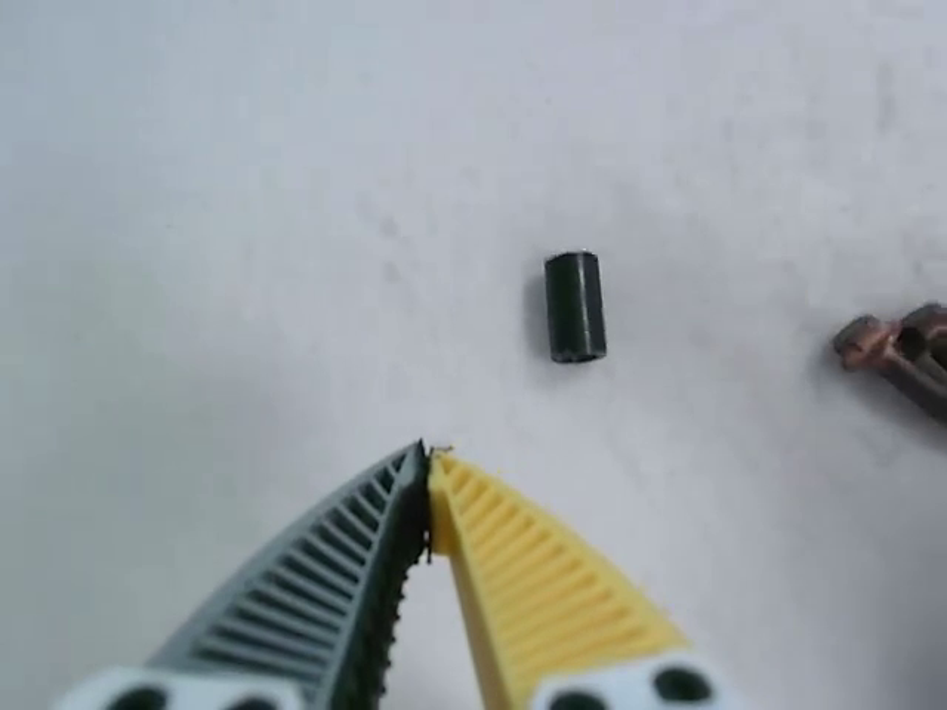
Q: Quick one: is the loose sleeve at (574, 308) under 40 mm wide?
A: yes
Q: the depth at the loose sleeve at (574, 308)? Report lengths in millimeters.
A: 218 mm
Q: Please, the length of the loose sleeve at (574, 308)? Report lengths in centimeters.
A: 3.7 cm
